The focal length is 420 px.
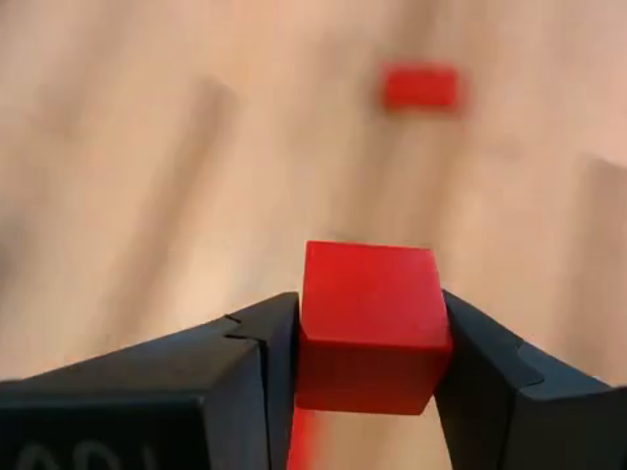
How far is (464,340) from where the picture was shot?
7.8cm

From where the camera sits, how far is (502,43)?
34.0 centimetres

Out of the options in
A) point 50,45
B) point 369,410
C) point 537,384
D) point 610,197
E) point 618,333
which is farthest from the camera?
point 50,45

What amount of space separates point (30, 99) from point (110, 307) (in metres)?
0.177

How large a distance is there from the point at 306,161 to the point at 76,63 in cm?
20.0

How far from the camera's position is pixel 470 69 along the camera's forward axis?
33.4 centimetres

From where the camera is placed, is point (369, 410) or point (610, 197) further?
point (610, 197)

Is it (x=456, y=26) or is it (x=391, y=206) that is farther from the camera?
(x=456, y=26)

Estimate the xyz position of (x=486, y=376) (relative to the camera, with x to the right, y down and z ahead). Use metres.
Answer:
(0.028, 0.023, 0.068)

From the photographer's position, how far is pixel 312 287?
0.305ft

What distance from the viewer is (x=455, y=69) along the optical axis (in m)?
0.334

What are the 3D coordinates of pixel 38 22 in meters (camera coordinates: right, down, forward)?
(-0.222, -0.172, 0.344)

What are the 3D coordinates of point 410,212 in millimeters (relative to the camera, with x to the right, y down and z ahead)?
(70, -17, 306)

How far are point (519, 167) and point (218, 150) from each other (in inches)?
8.87

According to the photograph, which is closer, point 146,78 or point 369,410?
point 369,410

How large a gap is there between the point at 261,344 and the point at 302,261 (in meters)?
0.229

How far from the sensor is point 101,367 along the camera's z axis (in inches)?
2.06

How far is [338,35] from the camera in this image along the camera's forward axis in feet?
1.120

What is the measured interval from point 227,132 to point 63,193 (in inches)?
5.03

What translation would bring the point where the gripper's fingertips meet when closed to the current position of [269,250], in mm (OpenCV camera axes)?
(-42, -10, 191)

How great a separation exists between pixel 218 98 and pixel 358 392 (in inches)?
11.21

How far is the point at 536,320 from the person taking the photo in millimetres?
288

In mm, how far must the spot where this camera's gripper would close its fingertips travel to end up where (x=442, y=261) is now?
204

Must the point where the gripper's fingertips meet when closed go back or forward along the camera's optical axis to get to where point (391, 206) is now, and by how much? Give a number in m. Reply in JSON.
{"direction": "forward", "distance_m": 0.198}

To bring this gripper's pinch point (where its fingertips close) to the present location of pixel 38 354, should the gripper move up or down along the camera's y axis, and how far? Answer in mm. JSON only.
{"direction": "down", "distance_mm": 60}

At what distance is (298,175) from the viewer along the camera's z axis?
0.313m

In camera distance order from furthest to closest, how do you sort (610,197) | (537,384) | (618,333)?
(610,197) > (618,333) > (537,384)
